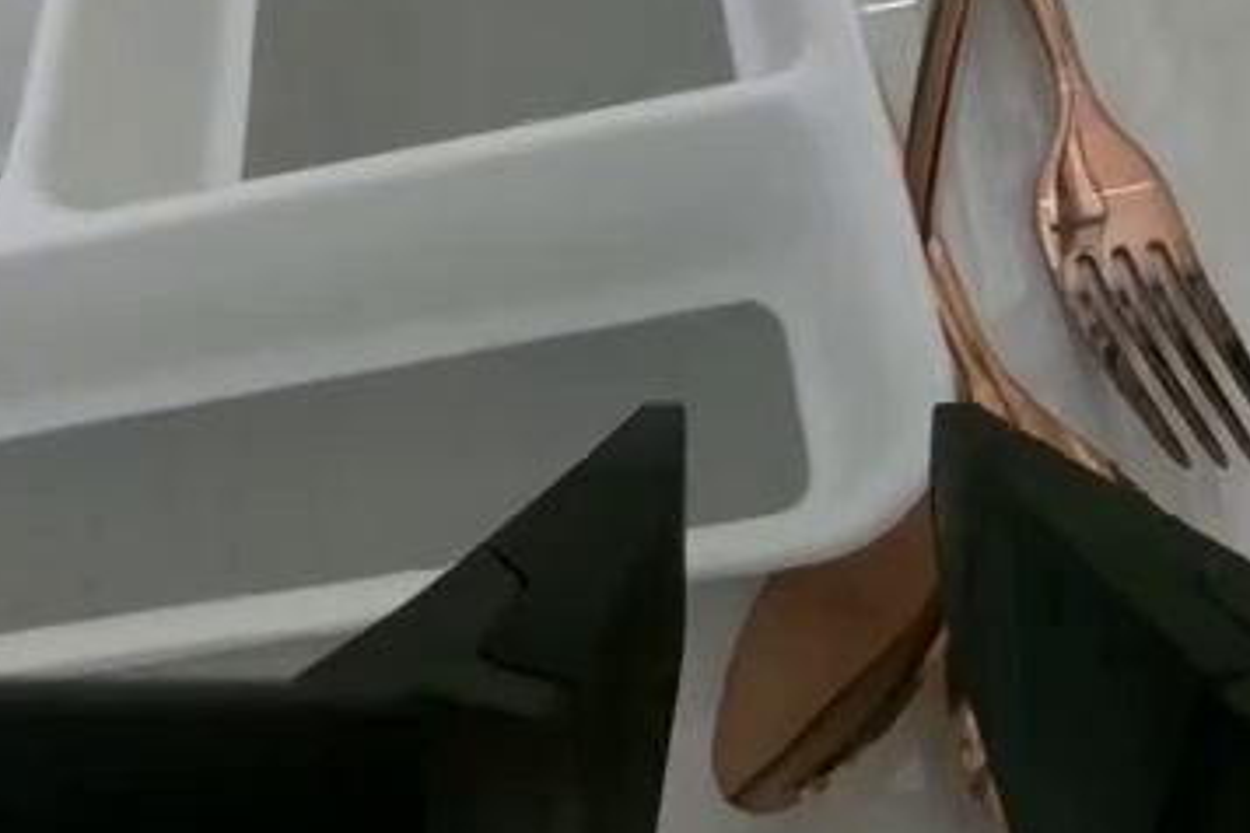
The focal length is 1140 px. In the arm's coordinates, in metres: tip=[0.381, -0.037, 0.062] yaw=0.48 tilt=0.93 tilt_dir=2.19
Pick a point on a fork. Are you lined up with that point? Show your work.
Fork: at (1174, 334)
Where the gripper would land, going straight down: (824, 501)
Offset right in the picture ≈ 0.051 m
Offset up in the picture ≈ 0.040 m
Picture right, in the arm's axes = (cos(yaw), sin(yaw)) = (cos(0.48), sin(0.48)) = (0.887, 0.462)
Picture up, in the arm's axes = (-sin(yaw), cos(yaw)) = (-0.462, 0.887)
Move = offset right × picture right + offset up × picture up = 0.051 × (0.887, 0.462) + 0.040 × (-0.462, 0.887) = (0.027, 0.059) m
Target = tip + move = (0.381, -0.037) + (0.027, 0.059) = (0.408, 0.022) m
Distance to move = √(0.027² + 0.059²) = 0.065 m
Lined up (within 0.02 m)? 0.065 ≥ 0.02, so no
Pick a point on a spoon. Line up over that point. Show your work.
Spoon: at (828, 649)
Where the gripper would land, going straight down: (824, 501)
Offset right in the picture ≈ -0.002 m
Offset up in the picture ≈ -0.010 m
Picture right, in the arm's axes = (cos(yaw), sin(yaw)) = (cos(0.48), sin(0.48)) = (0.887, 0.462)
Picture up, in the arm's axes = (-sin(yaw), cos(yaw)) = (-0.462, 0.887)
Move = offset right × picture right + offset up × picture up = -0.002 × (0.887, 0.462) + (-0.010) × (-0.462, 0.887) = (0.003, -0.010) m
Target = tip + move = (0.381, -0.037) + (0.003, -0.010) = (0.384, -0.047) m
Distance to move = √(0.003² + (-0.010)²) = 0.010 m
Already lined up (within 0.02 m)? 0.010 < 0.02, so yes
